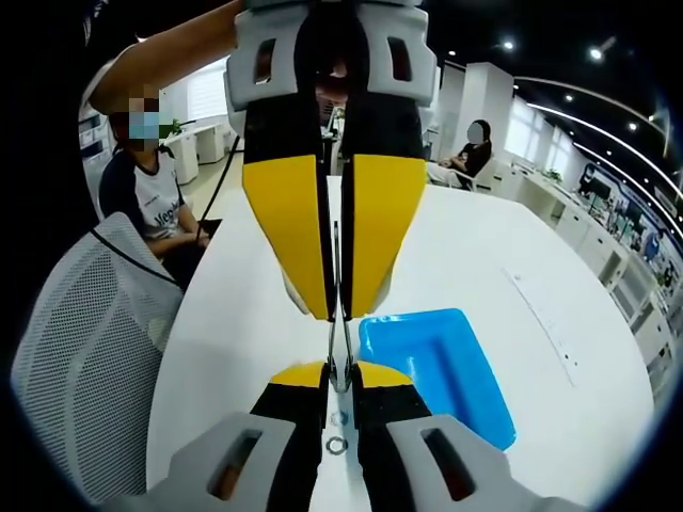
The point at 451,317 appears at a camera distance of 22 centimetres.
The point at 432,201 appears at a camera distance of 61 centimetres.
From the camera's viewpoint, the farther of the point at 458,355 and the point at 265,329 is the point at 265,329.
